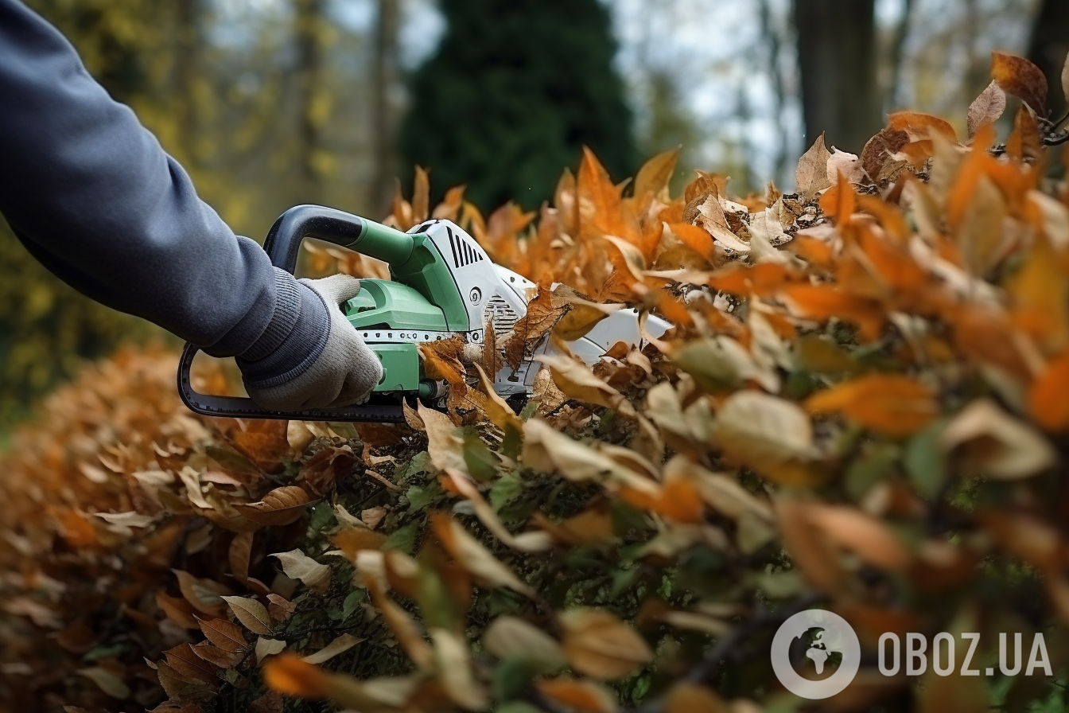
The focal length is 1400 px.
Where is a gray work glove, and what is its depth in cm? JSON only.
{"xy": [324, 368], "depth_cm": 106.0}
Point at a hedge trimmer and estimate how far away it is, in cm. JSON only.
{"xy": [413, 312], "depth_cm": 117.4}
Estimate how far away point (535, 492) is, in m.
0.870
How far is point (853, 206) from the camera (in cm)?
85.5
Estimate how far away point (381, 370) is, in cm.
110.7
